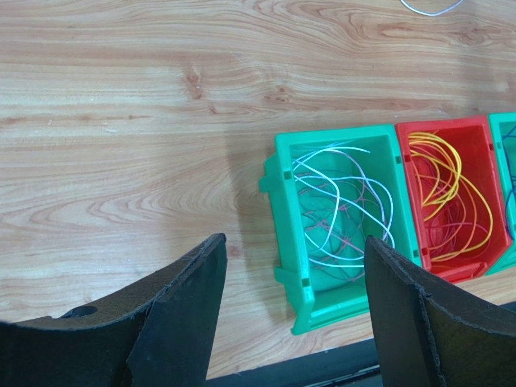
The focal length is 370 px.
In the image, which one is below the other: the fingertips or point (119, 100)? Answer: the fingertips
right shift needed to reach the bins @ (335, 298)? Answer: yes
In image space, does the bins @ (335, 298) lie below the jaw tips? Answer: yes
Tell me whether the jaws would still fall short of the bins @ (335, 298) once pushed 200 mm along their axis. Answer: no
